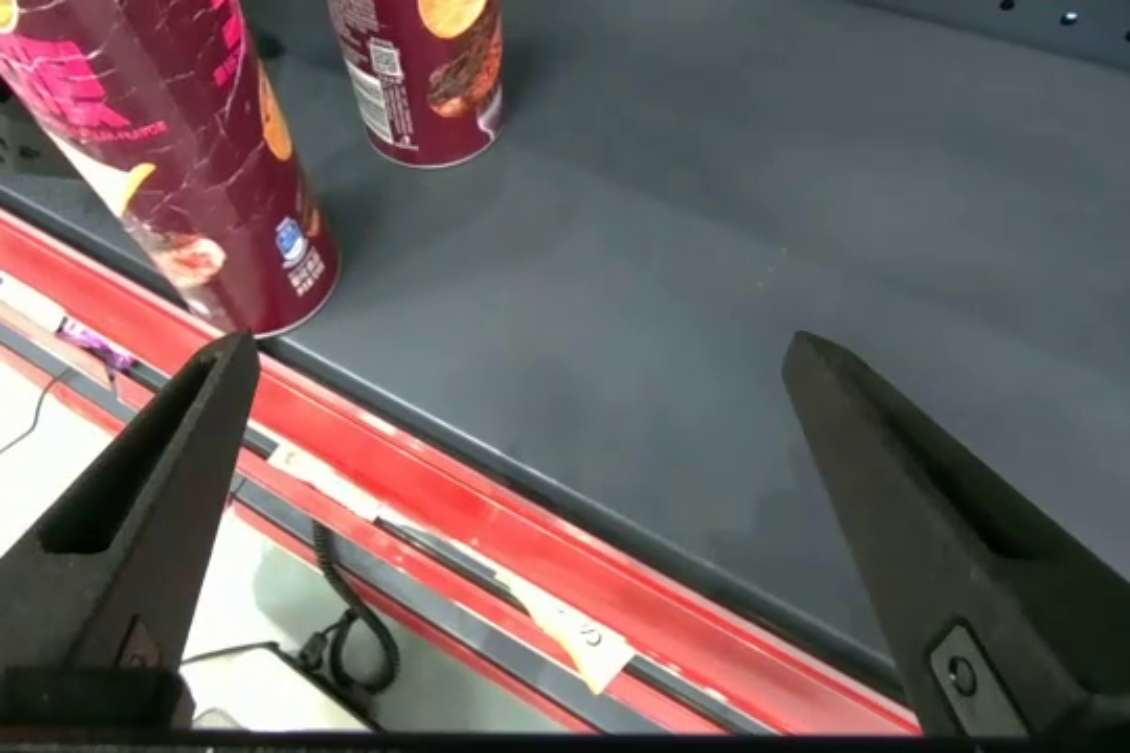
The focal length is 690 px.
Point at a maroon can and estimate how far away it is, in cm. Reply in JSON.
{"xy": [137, 76], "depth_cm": 15.0}
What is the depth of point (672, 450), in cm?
23.4
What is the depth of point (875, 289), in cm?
25.8
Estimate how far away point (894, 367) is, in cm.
24.3
